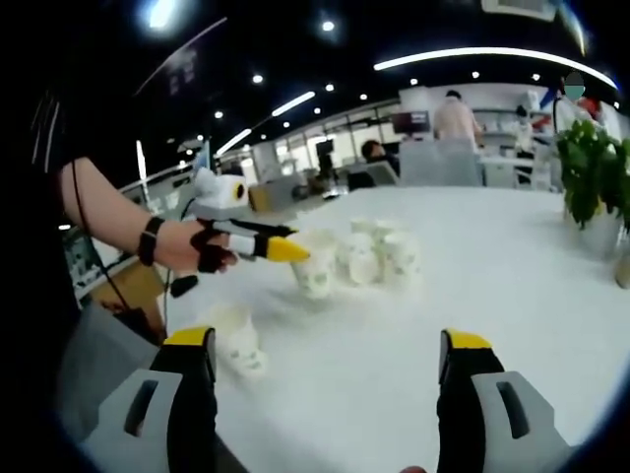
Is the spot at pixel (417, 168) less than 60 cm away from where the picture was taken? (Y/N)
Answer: N
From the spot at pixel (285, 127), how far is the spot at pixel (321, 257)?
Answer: Estimated: 598 cm.
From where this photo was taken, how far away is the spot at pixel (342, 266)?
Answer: Maybe 44 cm.
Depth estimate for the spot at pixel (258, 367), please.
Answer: The spot at pixel (258, 367) sits about 21 cm away.
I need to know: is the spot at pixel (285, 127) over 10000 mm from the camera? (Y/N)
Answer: N
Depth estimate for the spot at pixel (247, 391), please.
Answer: It's 19 cm away.
